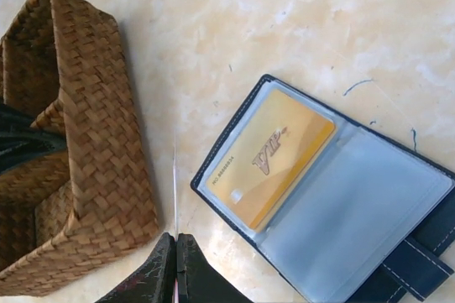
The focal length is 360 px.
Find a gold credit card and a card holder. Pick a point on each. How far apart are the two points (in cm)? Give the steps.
Gold credit card: at (276, 148), depth ≈ 24.3 cm
Card holder: at (375, 286), depth ≈ 19.2 cm
Gap in the image plane ≈ 8.9 cm
Depth gap = 24.3 - 19.2 = 5.1 cm
Distance = √(gap in the image plane² + depth gap²) = √(8.9² + 5.1²) = 10.3 cm
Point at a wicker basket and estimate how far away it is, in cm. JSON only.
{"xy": [61, 188], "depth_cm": 39.7}
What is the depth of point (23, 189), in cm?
38.4
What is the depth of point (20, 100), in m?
0.354
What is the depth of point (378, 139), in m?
0.204
